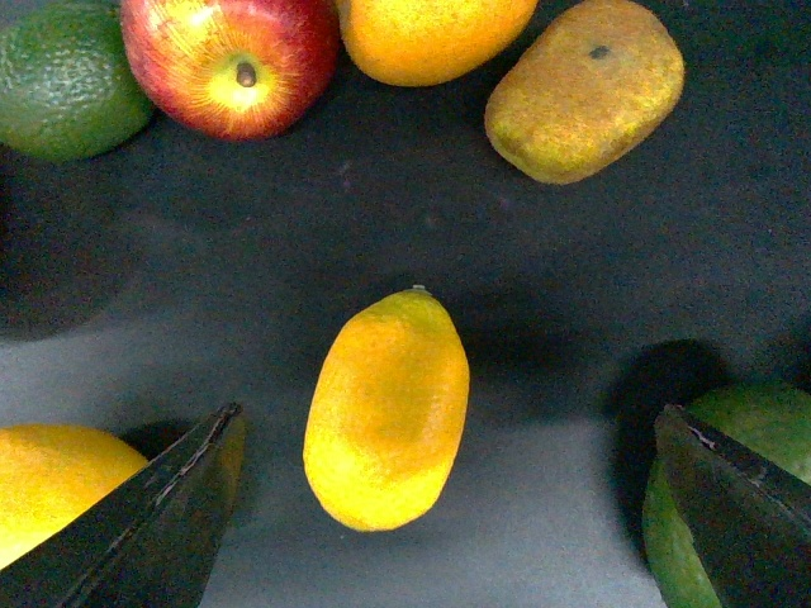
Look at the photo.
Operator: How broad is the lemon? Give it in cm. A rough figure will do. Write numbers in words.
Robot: five centimetres
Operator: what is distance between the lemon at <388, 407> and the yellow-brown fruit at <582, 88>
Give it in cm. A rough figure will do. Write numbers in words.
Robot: thirteen centimetres
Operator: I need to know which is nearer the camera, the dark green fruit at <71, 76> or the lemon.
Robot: the lemon
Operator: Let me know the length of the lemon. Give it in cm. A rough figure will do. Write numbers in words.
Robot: eight centimetres
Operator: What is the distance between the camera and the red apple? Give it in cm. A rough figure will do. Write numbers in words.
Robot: eighteen centimetres
